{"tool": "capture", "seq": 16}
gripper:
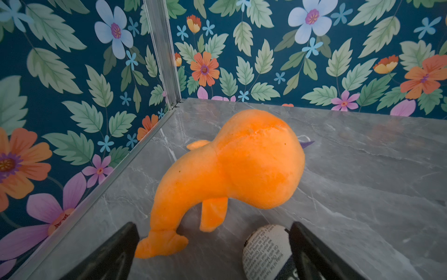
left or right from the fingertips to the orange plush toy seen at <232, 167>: right
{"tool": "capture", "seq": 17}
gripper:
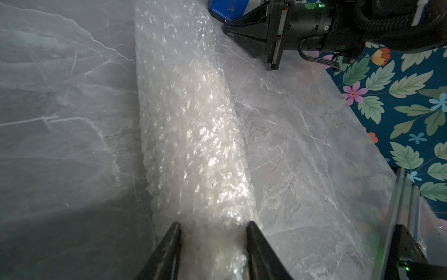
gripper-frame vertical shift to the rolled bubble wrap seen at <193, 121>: 5.3 centimetres up
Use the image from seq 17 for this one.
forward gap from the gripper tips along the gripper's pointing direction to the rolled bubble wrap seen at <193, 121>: 3.3 centimetres
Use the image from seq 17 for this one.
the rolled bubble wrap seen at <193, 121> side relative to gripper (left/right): left
